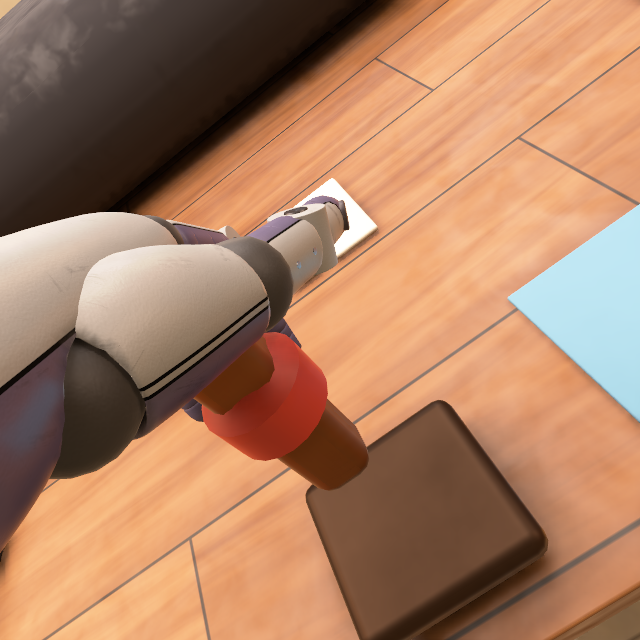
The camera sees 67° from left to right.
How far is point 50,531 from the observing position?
16.21 inches

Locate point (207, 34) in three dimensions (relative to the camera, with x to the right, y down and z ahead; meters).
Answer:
(-0.127, -0.321, 0.548)

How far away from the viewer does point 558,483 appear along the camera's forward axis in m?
0.25

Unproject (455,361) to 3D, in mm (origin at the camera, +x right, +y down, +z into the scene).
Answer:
(87, 27, 312)

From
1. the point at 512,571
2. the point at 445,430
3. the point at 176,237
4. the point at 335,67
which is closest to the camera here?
the point at 176,237

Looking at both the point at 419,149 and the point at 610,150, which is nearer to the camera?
the point at 610,150

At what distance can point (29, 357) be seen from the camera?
0.07 m

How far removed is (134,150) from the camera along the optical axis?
0.61m

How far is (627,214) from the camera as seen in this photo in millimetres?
305

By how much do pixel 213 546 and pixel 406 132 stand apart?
0.39 meters

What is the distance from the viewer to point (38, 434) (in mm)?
64

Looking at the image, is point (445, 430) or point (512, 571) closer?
point (512, 571)

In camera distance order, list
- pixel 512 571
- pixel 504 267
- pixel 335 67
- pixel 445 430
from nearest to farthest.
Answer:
pixel 512 571
pixel 445 430
pixel 504 267
pixel 335 67

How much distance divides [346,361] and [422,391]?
6.5 centimetres

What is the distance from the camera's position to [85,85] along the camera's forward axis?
21.41 inches

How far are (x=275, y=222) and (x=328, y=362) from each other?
23.4cm

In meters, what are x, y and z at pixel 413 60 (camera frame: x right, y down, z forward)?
(0.101, -0.282, 0.528)

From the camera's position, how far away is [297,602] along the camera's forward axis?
0.28 m

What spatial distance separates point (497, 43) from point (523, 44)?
0.03 m

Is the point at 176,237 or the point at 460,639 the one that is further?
the point at 460,639

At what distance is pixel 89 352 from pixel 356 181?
416mm

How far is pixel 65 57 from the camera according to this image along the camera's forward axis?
536 millimetres

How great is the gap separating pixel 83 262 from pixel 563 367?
265 mm
